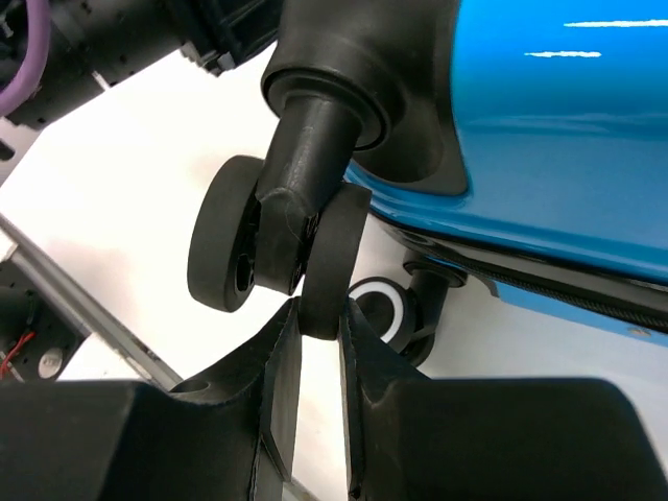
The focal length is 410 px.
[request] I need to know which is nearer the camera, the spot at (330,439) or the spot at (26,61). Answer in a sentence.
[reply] Of the spot at (26,61) and the spot at (330,439), the one nearer the lens is the spot at (26,61).
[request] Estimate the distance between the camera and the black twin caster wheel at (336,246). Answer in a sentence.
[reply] The camera sees the black twin caster wheel at (336,246) at a depth of 12.5 cm.
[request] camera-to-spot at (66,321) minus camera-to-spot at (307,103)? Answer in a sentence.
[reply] Compared with the spot at (307,103), the spot at (66,321) is farther from the lens by 30.9 cm.
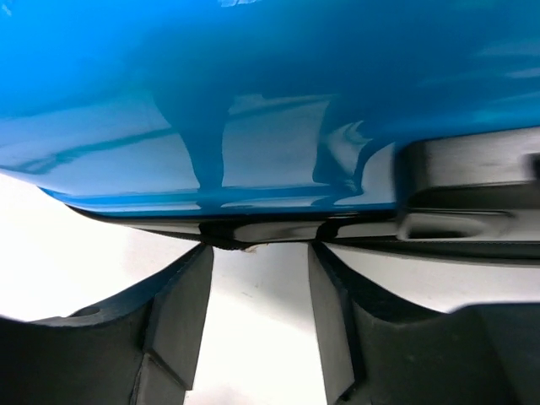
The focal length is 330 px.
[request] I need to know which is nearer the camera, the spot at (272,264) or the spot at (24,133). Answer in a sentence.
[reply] Of the spot at (24,133) and the spot at (272,264), the one nearer the lens is the spot at (24,133).
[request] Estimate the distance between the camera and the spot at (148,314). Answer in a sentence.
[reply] The camera sees the spot at (148,314) at a depth of 7.4 cm.
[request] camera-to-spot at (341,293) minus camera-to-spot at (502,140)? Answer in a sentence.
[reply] Compared with the spot at (502,140), the spot at (341,293) is farther from the lens by 2.4 cm.
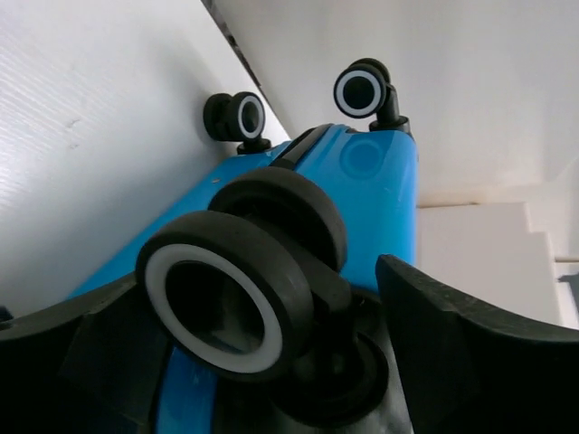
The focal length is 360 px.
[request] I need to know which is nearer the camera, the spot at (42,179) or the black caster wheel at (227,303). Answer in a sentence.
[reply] Of the black caster wheel at (227,303) and the spot at (42,179), the one nearer the lens is the black caster wheel at (227,303).
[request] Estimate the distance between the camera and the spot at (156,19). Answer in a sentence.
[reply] The camera sees the spot at (156,19) at a depth of 33.2 cm.
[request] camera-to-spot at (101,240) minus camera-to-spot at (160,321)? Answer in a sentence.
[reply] Compared with the spot at (160,321), the spot at (101,240) is farther from the lens by 16.5 cm.
